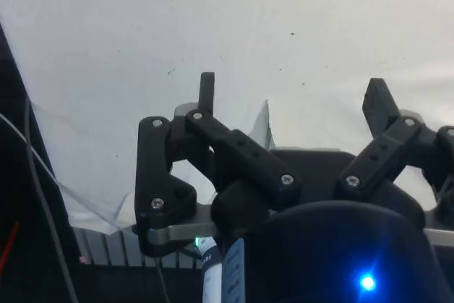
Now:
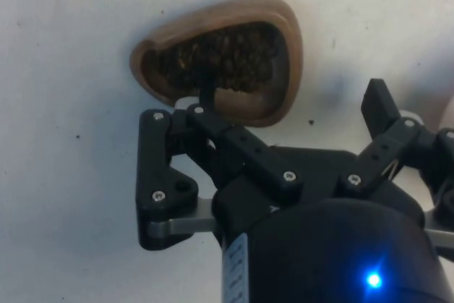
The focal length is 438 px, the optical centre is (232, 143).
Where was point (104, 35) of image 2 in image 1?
out of view
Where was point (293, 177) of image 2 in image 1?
moved
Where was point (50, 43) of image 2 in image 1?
out of view
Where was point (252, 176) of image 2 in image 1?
moved
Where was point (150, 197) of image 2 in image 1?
moved
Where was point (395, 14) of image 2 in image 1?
out of view
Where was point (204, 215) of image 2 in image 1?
moved
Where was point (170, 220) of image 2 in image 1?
moved
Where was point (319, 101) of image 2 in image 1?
out of view
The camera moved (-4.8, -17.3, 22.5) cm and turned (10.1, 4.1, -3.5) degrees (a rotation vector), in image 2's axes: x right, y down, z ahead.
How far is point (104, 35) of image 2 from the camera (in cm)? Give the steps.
Same point in image 1: out of view, so can't triangulate
Depth by eye ≈ 25.8 cm
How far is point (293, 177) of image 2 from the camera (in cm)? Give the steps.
Same point in image 1: it moved, so can't triangulate
Depth by eye ≈ 13.4 cm
